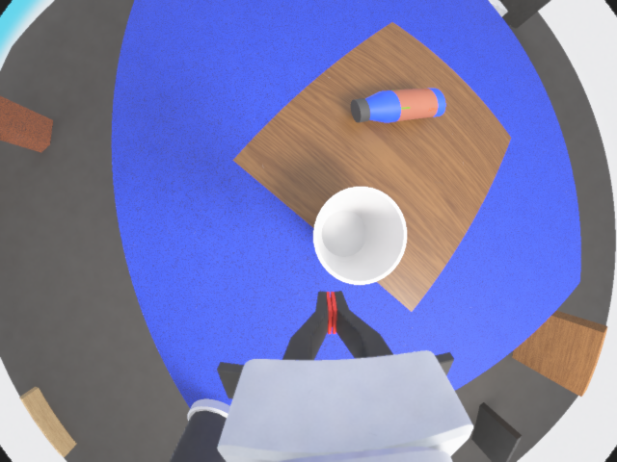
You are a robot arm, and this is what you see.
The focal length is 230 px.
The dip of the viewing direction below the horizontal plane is 86°.
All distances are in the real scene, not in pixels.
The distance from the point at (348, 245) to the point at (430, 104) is 8.5 in.
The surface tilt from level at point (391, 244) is 80°.
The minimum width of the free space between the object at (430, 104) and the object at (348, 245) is 4.0 in.
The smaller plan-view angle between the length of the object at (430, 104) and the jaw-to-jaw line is 16°.
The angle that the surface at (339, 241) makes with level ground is 0°.
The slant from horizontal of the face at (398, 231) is 79°.
